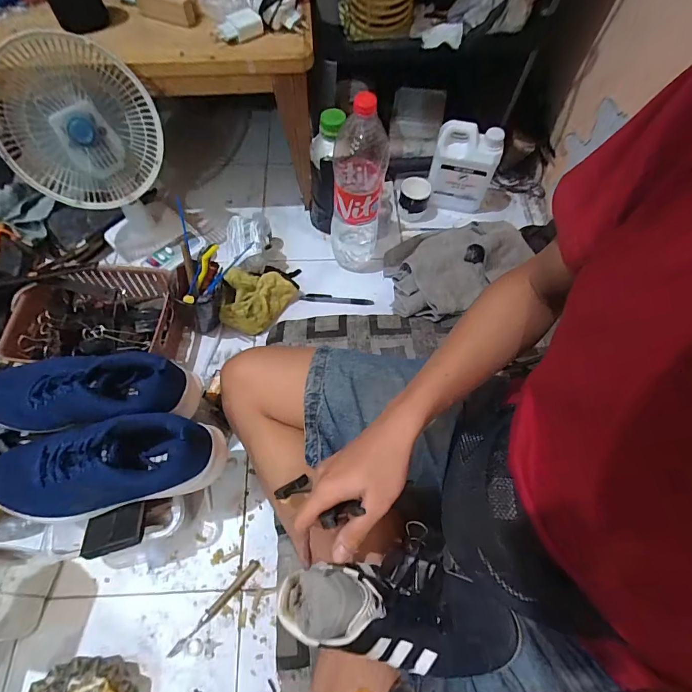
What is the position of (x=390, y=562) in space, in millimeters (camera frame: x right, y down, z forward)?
(52, 256, 448)

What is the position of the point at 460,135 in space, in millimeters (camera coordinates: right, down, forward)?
(221, -406, 785)

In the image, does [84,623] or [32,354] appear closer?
[84,623]

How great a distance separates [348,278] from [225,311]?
256 millimetres

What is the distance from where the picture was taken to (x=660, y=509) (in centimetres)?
22.3

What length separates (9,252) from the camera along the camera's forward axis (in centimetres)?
68.7

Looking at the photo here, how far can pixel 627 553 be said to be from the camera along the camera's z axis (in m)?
0.24

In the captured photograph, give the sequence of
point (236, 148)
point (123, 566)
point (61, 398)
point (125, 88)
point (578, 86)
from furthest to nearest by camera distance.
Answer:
point (236, 148), point (578, 86), point (125, 88), point (123, 566), point (61, 398)

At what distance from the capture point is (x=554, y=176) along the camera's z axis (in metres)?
0.87

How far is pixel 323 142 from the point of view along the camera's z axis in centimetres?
69.7

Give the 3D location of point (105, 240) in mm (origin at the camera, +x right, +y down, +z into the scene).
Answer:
(-485, -210, 790)

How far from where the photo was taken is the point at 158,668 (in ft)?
1.61

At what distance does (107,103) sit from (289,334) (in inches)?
17.78

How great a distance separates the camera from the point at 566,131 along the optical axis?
82.3 centimetres

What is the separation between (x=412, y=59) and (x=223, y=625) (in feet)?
3.15

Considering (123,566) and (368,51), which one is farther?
(368,51)

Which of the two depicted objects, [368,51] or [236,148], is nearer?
[368,51]

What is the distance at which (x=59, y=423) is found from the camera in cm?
51.1

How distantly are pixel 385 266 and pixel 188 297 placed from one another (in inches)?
15.28

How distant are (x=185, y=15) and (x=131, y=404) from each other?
1.972 feet

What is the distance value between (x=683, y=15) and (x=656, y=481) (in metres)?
0.73

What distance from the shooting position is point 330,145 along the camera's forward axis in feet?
2.27

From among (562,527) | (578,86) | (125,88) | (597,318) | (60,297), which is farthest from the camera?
(578,86)
